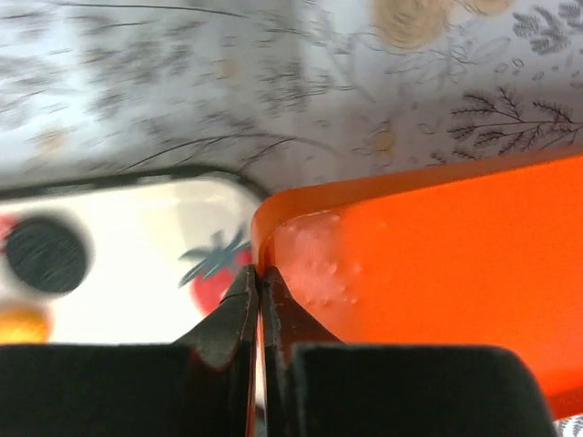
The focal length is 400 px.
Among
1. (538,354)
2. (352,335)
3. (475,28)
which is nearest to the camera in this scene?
(352,335)

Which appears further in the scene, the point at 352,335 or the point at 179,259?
the point at 179,259

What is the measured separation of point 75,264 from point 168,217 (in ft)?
0.19

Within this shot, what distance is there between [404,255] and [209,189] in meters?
0.11

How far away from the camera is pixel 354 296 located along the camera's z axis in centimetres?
17.4

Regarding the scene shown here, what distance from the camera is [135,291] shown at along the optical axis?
9.11 inches

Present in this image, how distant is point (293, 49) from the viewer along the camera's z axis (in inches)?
7.71

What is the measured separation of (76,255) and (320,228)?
0.464 feet

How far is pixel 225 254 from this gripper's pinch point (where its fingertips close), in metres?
0.09

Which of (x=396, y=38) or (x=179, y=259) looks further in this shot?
(x=179, y=259)

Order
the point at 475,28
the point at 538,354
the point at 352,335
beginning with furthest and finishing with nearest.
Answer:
the point at 538,354
the point at 475,28
the point at 352,335

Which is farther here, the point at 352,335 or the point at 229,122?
the point at 229,122

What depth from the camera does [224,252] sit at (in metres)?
0.23

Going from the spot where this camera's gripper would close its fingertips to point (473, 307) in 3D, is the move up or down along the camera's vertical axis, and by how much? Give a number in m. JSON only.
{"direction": "down", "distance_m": 0.023}

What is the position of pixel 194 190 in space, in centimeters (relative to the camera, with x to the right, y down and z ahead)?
(-5.4, -1.5, 21.4)

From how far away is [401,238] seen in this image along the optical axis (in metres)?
0.17

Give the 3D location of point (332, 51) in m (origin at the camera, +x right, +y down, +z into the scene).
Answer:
(0.020, -0.083, 0.198)

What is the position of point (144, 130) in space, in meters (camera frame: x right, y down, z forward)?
(-0.077, -0.046, 0.201)

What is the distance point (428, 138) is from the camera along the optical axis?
22.2 cm

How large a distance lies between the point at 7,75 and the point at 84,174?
5.8 centimetres

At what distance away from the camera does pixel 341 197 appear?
0.454ft

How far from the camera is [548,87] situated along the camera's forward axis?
0.22 meters

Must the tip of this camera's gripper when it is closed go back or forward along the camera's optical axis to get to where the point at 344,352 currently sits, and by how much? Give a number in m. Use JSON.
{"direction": "back", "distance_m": 0.115}

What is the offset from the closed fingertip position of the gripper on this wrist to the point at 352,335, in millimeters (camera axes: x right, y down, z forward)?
(39, 33, 33)

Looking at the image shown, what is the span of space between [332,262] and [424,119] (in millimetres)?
105

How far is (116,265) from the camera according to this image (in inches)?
8.78

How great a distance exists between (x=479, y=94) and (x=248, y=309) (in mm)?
186
